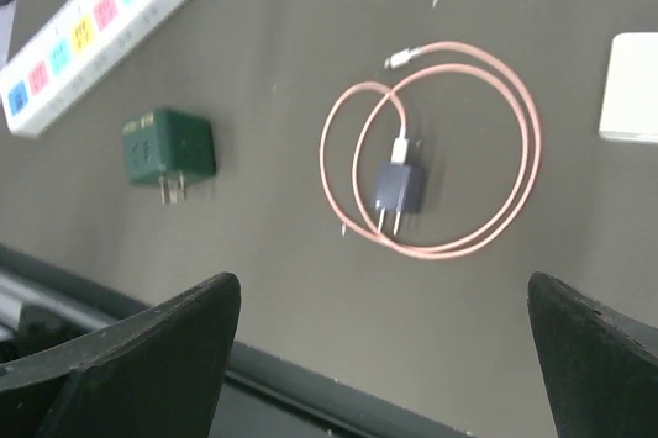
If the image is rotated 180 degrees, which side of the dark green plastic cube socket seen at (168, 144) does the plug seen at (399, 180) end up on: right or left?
left
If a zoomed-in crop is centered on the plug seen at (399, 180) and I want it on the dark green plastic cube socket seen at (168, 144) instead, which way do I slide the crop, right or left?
left
